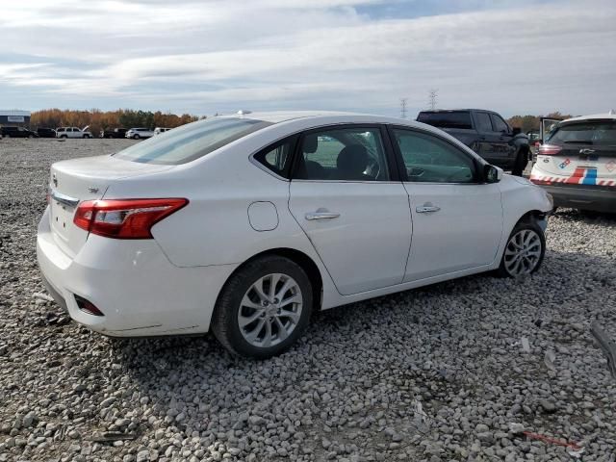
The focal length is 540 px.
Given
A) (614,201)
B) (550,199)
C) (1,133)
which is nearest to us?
(550,199)

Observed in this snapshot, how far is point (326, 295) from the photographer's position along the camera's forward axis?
12.6 ft

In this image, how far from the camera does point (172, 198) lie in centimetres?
307

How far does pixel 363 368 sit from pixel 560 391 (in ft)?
3.96

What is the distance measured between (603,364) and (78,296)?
3.40 metres

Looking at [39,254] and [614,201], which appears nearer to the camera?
[39,254]

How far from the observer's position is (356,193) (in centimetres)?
387

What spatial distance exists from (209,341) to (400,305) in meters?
1.69

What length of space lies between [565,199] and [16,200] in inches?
365

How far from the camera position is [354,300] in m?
4.04

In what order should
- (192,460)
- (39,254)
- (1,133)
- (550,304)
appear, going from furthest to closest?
(1,133)
(550,304)
(39,254)
(192,460)

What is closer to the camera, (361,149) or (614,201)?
(361,149)

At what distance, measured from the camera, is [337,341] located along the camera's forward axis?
155 inches

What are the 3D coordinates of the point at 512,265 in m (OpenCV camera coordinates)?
(2.01, 0.34, 5.31)

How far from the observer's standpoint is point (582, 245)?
22.6ft

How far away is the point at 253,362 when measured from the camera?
3.58 meters

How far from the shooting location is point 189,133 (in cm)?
407

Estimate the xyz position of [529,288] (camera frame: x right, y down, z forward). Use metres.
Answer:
(2.10, 0.54, 5.12)

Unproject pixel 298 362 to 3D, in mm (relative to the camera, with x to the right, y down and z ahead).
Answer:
(-61, 878, 3613)

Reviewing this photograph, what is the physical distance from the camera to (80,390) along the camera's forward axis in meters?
3.25

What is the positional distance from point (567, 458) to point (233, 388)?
6.06 ft

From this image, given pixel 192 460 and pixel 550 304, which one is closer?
pixel 192 460

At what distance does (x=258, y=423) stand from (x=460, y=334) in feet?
6.07
